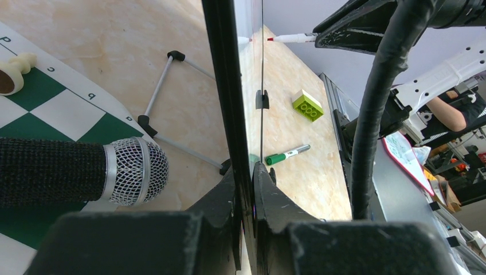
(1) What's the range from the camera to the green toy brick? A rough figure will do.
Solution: 527 millimetres
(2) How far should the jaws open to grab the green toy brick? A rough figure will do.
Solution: 42 millimetres
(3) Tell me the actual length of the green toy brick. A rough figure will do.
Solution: 73 millimetres
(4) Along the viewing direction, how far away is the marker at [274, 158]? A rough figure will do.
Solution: 358 millimetres
